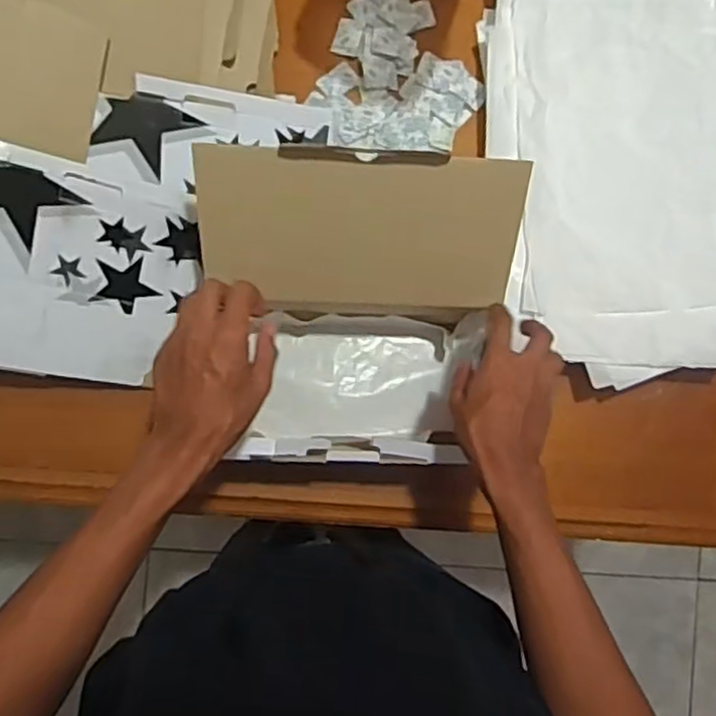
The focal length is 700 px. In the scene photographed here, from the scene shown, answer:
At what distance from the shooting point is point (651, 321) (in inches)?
28.95

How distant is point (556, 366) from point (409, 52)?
39.1cm

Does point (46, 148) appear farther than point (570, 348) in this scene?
No

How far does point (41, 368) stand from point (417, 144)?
443 millimetres

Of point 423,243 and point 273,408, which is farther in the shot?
point 273,408

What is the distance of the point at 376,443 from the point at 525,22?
46.9 cm

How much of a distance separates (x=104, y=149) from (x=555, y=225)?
0.453m

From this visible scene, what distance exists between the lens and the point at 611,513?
0.767 m

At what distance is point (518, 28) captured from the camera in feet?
2.439

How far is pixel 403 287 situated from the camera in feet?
2.243

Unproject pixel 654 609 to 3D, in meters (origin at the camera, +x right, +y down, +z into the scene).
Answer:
(0.636, 0.541, 1.474)

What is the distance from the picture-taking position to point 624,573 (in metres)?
1.452

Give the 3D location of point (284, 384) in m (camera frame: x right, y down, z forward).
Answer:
(-0.077, 0.028, 0.742)

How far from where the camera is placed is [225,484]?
74.1 cm

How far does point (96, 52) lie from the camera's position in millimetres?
645

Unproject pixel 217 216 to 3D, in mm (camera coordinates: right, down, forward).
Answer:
(-121, -122, 620)

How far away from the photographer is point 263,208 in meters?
0.629

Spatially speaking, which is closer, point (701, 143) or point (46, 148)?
point (46, 148)

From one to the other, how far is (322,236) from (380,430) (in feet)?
0.730

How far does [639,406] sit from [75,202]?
2.016ft

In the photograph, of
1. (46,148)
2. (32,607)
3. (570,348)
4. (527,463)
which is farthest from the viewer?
(570,348)

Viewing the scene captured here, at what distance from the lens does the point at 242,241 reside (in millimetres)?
645

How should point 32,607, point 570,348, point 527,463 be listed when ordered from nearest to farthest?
point 32,607 → point 527,463 → point 570,348
